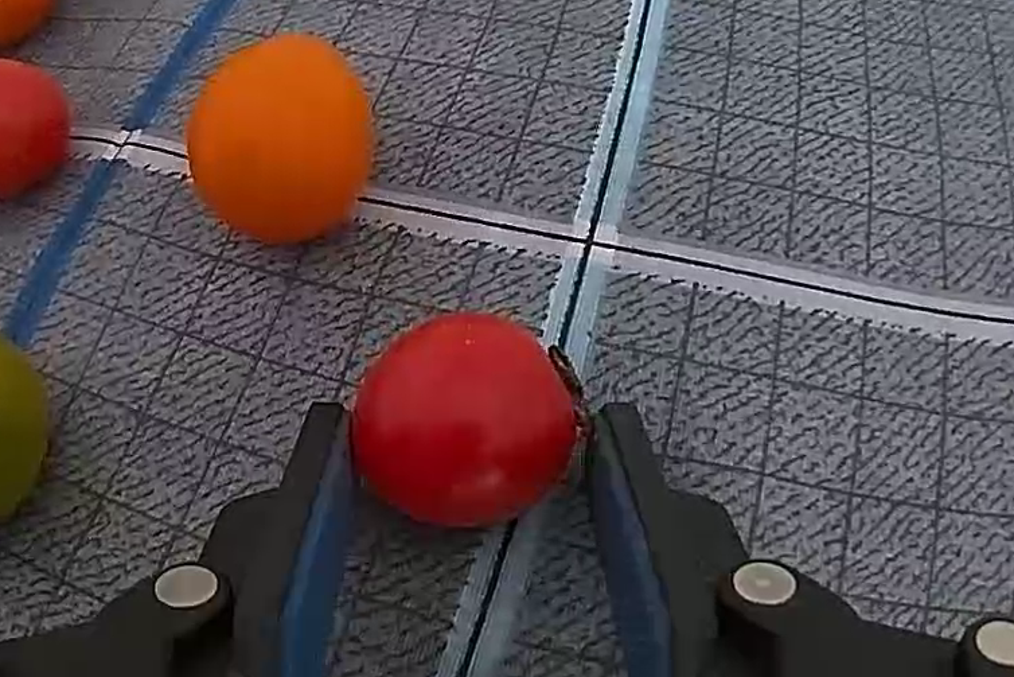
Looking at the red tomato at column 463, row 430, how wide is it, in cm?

About 3.1cm.

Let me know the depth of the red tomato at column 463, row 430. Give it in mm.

About 105mm.

